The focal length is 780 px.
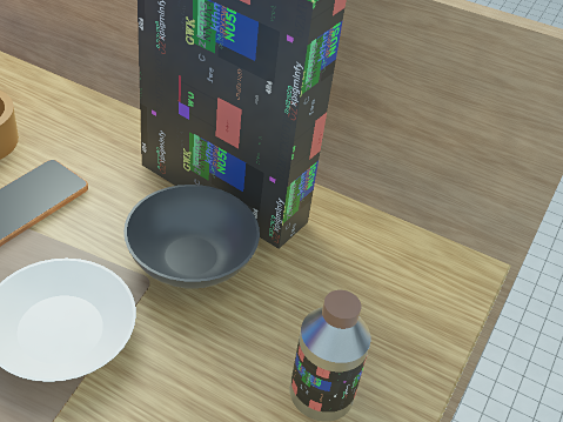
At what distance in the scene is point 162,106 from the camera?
0.848 m

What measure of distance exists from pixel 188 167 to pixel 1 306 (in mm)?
259

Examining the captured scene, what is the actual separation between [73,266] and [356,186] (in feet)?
1.290

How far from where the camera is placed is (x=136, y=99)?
3.646 ft

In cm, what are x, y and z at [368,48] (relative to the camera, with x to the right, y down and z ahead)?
(9.6, -18.1, 88.2)

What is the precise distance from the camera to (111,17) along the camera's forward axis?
104.0 centimetres

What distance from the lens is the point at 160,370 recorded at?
28.69 inches

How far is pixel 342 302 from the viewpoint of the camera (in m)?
0.646

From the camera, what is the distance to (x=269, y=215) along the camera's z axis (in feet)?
2.741

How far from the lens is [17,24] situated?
3.741 feet

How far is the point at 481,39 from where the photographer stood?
0.815 metres

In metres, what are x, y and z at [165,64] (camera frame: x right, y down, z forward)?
(-0.121, -0.153, 0.808)

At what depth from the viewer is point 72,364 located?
711 mm

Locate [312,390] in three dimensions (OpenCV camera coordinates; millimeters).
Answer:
(25, 154, 685)
